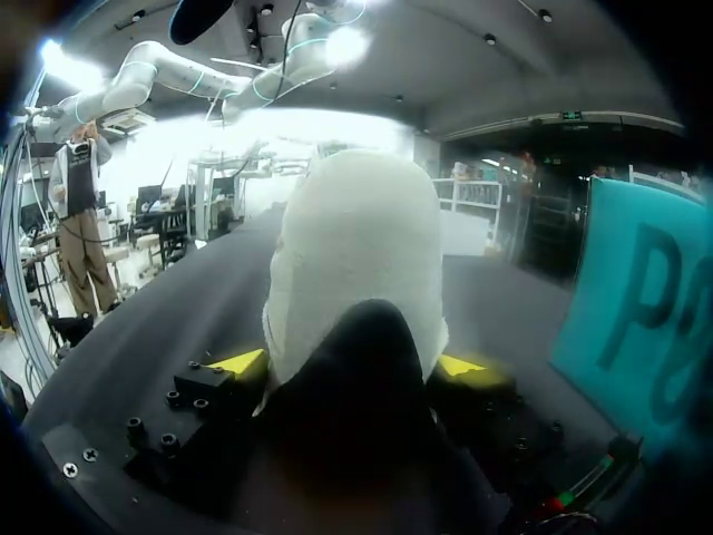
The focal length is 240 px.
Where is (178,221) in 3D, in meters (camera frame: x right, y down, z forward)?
(-2.174, -0.628, 2.382)

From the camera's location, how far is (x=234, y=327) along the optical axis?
0.565 ft

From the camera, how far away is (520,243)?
292.5cm

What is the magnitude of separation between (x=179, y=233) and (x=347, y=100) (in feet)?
12.88

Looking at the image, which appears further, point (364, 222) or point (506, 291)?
point (506, 291)

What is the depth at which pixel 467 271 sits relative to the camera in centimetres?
39.0

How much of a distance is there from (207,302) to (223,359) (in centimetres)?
9.8

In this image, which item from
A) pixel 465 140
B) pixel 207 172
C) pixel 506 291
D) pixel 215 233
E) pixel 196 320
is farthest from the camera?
pixel 465 140

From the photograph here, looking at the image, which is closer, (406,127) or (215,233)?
(215,233)

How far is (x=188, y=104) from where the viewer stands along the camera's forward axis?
284.7 cm

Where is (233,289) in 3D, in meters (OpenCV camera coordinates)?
(-0.130, 0.021, 0.242)

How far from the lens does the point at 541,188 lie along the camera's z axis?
8.438 feet

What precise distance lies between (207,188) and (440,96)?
430.7 centimetres

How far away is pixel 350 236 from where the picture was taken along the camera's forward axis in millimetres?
78

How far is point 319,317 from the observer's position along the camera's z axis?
0.08 meters

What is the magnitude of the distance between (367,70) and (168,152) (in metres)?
3.96

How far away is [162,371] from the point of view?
0.346 ft

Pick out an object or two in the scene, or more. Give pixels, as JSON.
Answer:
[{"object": "teal box", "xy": [641, 302]}]
